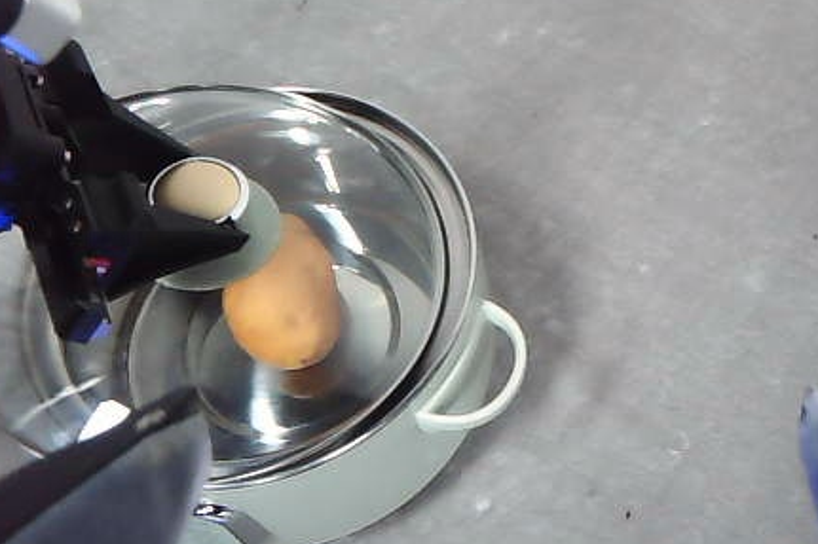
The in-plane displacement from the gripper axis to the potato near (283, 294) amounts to 12.1 centimeters to the left and 12.3 centimeters down.
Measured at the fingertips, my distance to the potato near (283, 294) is 35.6 centimeters.
